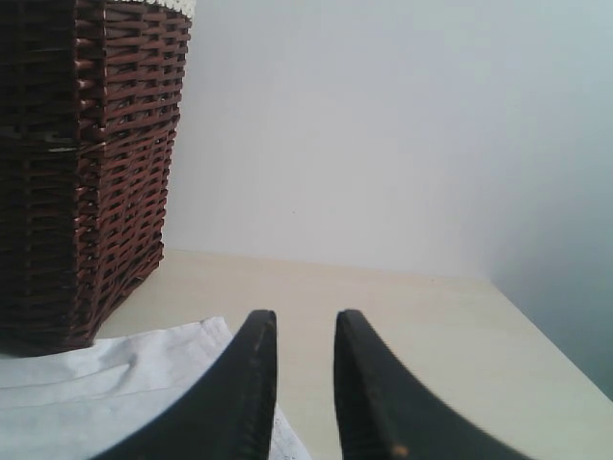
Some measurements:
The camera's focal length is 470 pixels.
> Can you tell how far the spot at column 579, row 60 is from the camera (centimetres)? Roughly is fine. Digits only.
58
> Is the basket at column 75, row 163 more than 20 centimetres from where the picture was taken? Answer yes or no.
Yes
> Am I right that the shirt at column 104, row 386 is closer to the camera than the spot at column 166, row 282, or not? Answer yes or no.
Yes
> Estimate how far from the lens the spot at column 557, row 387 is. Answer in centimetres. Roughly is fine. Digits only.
51
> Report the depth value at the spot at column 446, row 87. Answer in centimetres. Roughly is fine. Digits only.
58
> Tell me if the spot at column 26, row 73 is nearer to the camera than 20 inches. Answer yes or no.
Yes
